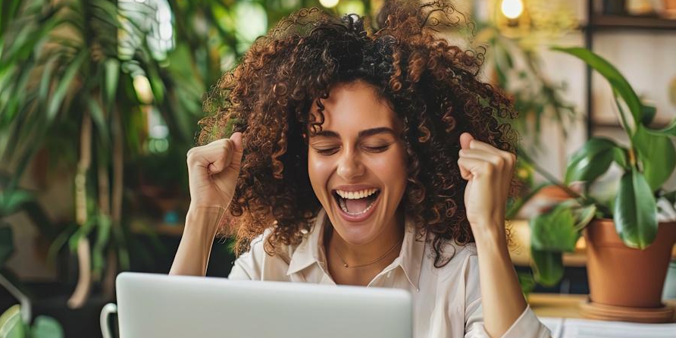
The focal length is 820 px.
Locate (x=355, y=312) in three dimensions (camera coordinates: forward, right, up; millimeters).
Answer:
(903, 19, -159)

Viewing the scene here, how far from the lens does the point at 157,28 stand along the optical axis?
2.81 m

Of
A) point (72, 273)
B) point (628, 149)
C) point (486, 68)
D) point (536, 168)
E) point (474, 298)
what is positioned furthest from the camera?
point (486, 68)

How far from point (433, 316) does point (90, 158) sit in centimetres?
164

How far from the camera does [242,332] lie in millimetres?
934

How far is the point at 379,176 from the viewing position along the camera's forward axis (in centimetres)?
141

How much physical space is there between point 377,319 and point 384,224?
566mm

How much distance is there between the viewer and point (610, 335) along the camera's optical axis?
183 cm

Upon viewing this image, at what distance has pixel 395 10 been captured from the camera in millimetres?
1561

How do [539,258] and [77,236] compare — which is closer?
[539,258]

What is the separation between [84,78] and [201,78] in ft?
1.42

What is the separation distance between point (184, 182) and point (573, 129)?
3.17 meters

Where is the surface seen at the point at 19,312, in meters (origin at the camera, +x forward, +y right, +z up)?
(2.34, -0.92, -0.42)

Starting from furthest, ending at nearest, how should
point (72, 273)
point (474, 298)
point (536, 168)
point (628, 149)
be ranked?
point (72, 273)
point (536, 168)
point (628, 149)
point (474, 298)

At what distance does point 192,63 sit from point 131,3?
28cm

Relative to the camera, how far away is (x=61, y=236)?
2696mm

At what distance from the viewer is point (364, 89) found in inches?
56.5

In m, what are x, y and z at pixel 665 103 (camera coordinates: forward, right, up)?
(5.33, 2.11, 0.42)

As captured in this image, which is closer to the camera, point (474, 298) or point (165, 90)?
point (474, 298)

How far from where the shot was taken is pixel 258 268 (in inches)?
62.0

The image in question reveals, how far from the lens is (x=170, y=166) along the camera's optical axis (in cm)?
441

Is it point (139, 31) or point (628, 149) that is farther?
point (139, 31)

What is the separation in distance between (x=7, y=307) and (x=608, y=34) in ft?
13.4
